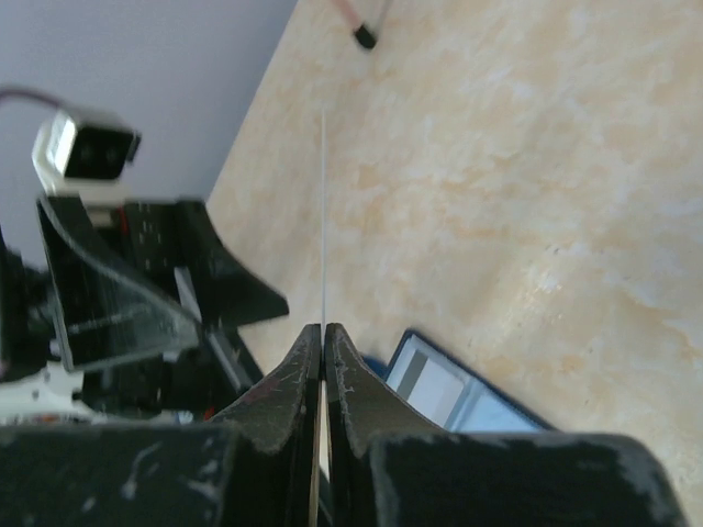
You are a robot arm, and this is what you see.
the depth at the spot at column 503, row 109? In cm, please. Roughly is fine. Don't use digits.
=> Thirty-seven centimetres.
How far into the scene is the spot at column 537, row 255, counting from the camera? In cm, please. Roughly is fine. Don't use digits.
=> Thirty-two centimetres.
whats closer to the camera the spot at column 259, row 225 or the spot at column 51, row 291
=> The spot at column 51, row 291.
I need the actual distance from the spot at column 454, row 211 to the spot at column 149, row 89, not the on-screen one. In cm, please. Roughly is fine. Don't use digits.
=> Fifty-two centimetres.
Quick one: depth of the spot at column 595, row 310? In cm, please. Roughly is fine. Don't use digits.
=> Twenty-nine centimetres.
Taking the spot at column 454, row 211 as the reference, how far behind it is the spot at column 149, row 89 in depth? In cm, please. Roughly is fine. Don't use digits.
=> Twenty-nine centimetres.
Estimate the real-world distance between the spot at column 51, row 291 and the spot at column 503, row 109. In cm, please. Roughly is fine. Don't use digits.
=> Thirty-four centimetres.
